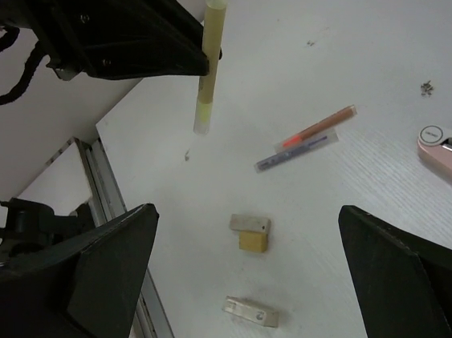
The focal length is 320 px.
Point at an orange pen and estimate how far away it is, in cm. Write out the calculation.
Location: (348, 112)
Edges: (276, 151), (355, 108)
Size in pixels = √((355 − 276)² + (151 − 108)²) = 90 px
True size ≈ 11.8 cm
Distance = focal length × true size ÷ size in pixels = 320 × 11.8 ÷ 90 = 42.0 cm
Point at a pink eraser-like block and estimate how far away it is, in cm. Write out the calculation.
Location: (447, 162)
Edges: (439, 169), (450, 152)
Size in pixels = √((450 − 439)² + (169 − 152)²) = 20 px
True size ≈ 2.0 cm
Distance = focal length × true size ÷ size in pixels = 320 × 2.0 ÷ 20 = 32.0 cm
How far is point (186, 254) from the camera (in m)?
0.439
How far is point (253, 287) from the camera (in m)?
0.373
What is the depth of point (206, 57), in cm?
19.3
